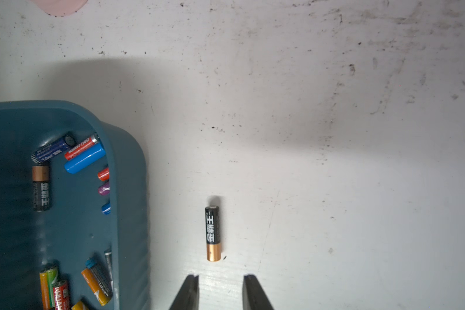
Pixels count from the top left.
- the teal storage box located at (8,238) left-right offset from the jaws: 9 inches to the left
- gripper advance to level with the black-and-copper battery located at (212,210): 3 inches
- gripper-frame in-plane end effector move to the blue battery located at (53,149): 7 inches to the left, 1 inch up
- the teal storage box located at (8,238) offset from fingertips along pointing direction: 4 inches
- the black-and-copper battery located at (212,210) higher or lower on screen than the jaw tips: higher
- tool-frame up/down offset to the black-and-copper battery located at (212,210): 1 inch down
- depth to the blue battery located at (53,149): 8 inches
